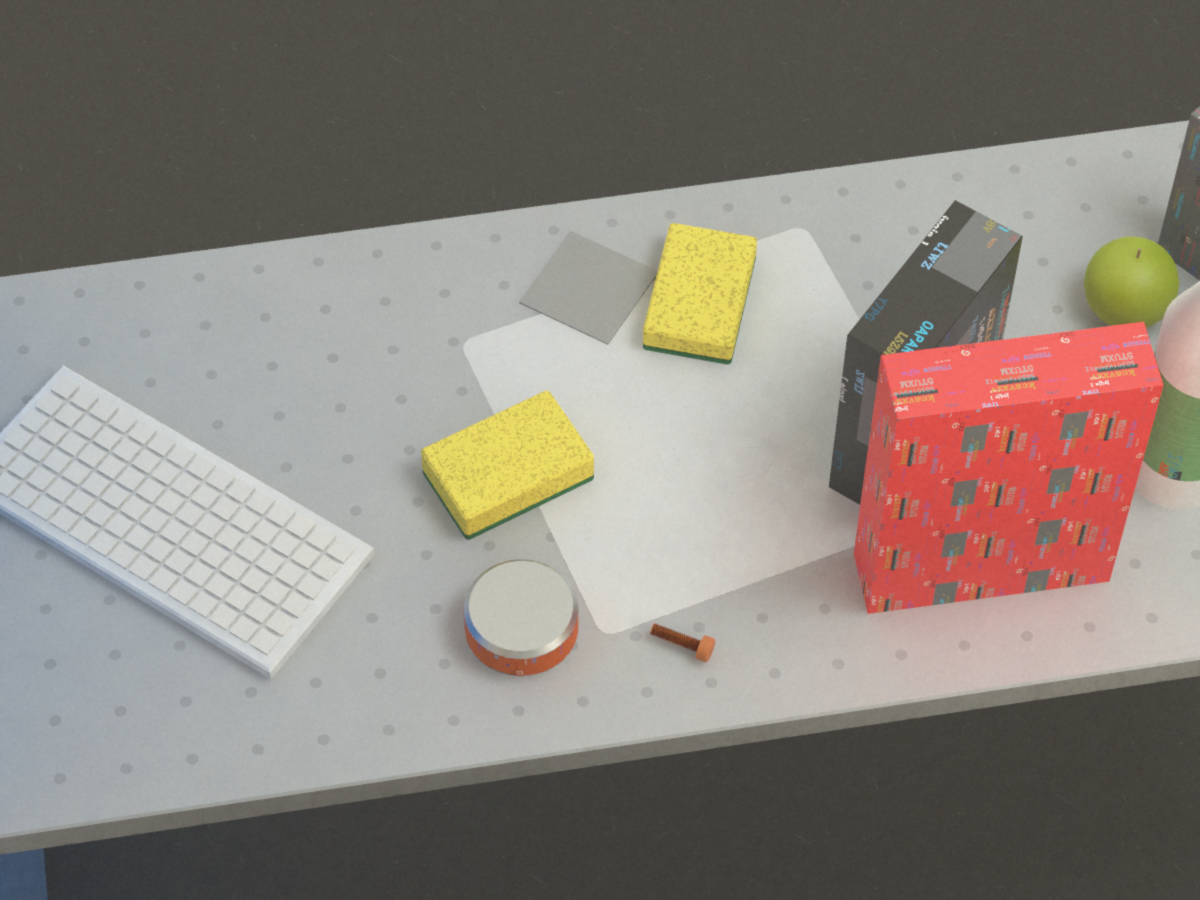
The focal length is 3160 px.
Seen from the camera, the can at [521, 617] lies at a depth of 2.32 m.
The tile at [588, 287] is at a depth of 2.53 m.
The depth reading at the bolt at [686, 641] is 2.34 m.
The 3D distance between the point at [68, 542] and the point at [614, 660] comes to 0.42 m.
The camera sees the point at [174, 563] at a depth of 2.37 m.
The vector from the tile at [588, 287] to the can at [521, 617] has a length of 0.33 m.
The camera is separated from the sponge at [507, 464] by 2.40 m.
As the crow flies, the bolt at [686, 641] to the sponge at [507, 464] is 0.20 m.
